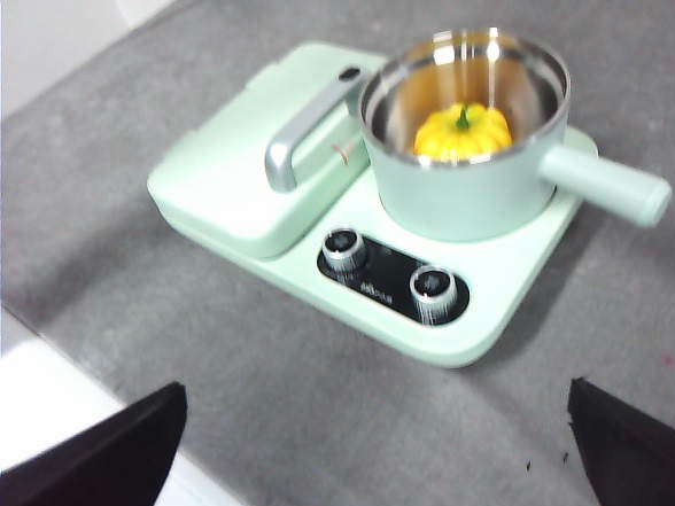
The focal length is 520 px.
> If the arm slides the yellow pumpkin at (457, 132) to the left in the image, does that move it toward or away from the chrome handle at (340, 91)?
Toward
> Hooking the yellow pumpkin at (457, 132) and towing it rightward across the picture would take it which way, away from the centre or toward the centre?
Away from the centre
